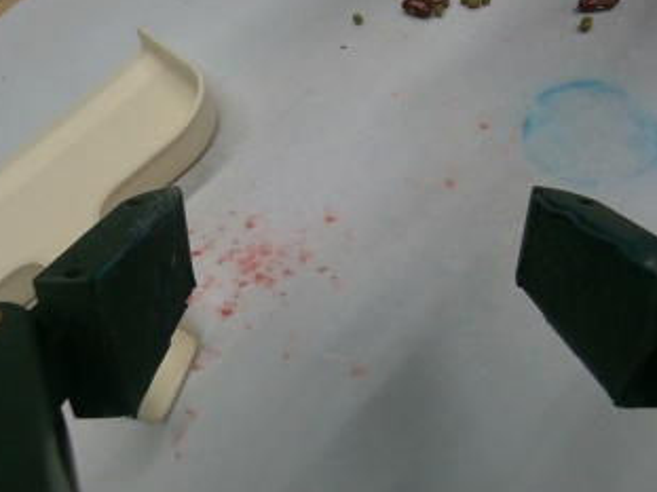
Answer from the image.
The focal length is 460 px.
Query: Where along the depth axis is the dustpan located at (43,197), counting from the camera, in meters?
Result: 0.222
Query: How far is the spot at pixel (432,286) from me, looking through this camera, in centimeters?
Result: 15.0
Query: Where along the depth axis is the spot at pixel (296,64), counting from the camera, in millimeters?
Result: 223
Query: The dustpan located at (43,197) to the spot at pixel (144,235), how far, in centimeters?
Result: 18.0
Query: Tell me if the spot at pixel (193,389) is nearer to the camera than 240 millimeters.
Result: Yep
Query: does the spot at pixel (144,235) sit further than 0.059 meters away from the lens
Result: Yep
